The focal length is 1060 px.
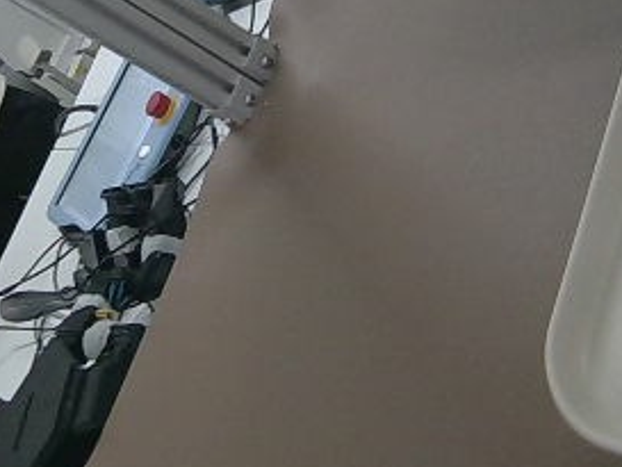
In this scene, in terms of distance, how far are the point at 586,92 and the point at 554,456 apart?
185 millimetres

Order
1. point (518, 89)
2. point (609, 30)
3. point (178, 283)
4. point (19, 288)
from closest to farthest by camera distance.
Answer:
point (609, 30)
point (518, 89)
point (178, 283)
point (19, 288)

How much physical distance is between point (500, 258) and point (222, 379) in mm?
227

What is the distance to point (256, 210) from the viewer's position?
29.69 inches

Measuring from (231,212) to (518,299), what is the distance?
301 mm

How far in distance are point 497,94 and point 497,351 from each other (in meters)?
0.155

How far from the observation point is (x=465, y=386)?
532 mm

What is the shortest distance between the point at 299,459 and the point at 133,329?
0.348 metres

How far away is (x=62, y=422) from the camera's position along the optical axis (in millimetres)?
813

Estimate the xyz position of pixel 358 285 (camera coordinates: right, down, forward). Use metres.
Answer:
(0.027, 0.030, 0.629)

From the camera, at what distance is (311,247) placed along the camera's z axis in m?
0.683

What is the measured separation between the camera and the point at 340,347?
61.8cm

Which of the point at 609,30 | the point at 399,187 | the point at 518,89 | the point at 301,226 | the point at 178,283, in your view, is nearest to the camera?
the point at 609,30

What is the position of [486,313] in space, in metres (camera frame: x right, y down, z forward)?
(0.085, 0.038, 0.541)

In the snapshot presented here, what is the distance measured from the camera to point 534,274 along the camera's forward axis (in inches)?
20.76

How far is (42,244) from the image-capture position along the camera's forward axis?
132.5 cm

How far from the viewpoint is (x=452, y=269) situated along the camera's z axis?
1.880 ft

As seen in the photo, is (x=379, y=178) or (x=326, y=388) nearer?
(x=326, y=388)

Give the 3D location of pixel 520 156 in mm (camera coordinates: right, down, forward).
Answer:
(108, -41, 569)

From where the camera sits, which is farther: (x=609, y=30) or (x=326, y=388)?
(x=326, y=388)

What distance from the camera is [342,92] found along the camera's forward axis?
73.0 centimetres

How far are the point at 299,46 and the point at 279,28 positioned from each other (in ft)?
0.150
